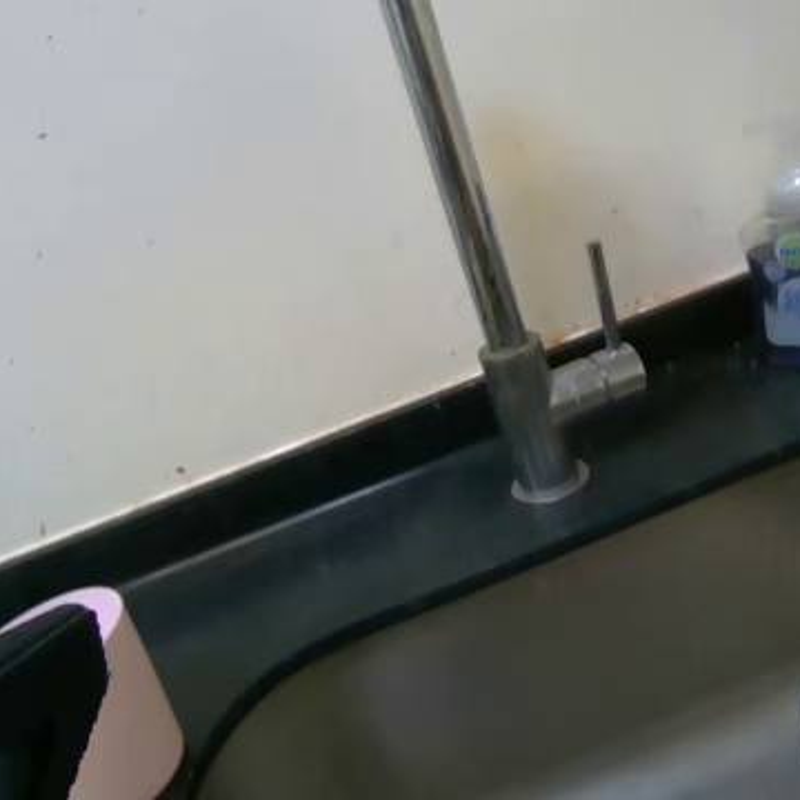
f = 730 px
In a vertically flipped version of this photo, is the tall faucet on the right or left?
Right
Turning the photo 90 degrees so its left edge becomes the bottom, would the tall faucet be above or below the gripper?
Above
